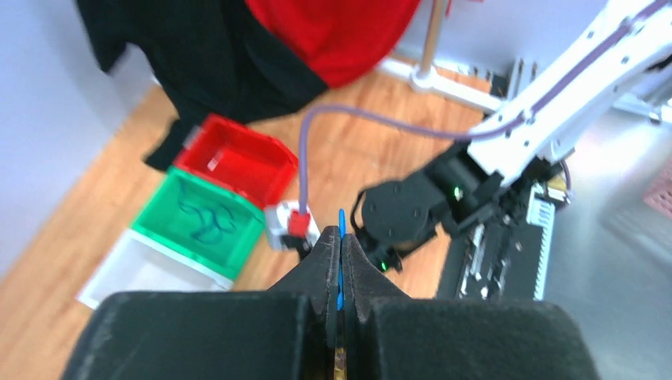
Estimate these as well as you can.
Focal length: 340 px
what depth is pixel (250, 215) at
approx. 60 cm
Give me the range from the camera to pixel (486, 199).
approx. 34 cm
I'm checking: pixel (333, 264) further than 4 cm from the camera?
yes
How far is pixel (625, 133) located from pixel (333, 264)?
approx. 85 cm
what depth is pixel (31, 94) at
approx. 54 cm
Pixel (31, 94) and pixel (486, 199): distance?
approx. 68 cm
